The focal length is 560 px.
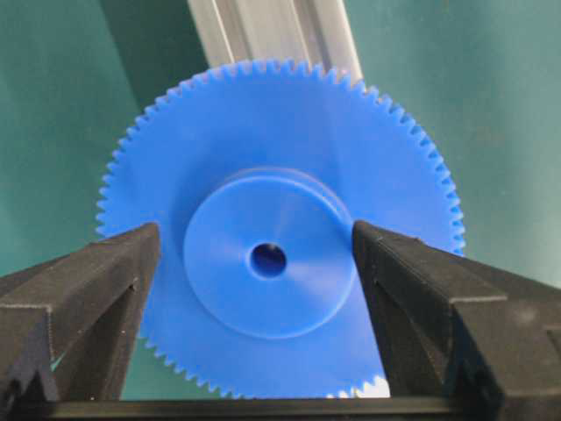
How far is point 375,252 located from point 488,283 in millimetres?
38

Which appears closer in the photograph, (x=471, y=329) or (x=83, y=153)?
(x=471, y=329)

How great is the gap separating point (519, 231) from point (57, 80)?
0.213m

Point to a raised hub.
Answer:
[267, 255]

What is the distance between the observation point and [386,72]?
227 millimetres

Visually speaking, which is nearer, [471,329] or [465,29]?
[471,329]

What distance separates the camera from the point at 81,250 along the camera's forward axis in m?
0.129

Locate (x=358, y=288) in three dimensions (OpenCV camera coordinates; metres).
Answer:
(0.025, 0.023, 0.156)

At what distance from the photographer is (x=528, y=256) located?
0.249 metres

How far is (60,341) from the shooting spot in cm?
9.6

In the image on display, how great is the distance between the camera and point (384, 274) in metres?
0.134

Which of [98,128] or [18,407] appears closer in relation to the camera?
[18,407]

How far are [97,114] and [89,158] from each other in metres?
0.021

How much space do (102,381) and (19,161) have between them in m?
0.164

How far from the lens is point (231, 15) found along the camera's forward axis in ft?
0.675

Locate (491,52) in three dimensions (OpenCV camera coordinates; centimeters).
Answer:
(8.8, -6.1, 22.1)

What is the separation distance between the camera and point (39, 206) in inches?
10.33

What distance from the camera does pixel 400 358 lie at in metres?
0.130
